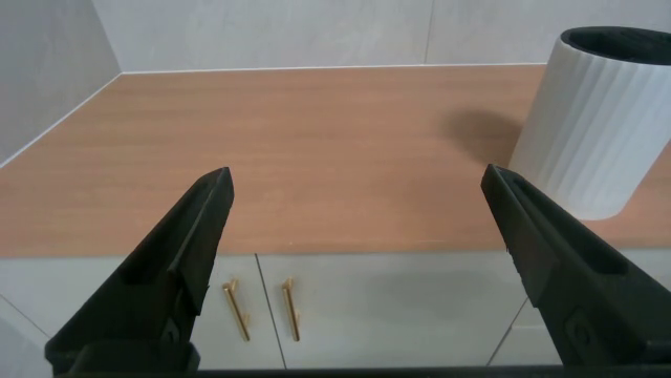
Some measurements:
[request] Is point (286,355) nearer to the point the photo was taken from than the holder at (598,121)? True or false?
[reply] false
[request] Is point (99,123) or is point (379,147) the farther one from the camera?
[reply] point (99,123)
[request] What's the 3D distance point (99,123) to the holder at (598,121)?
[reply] around 81.8 centimetres
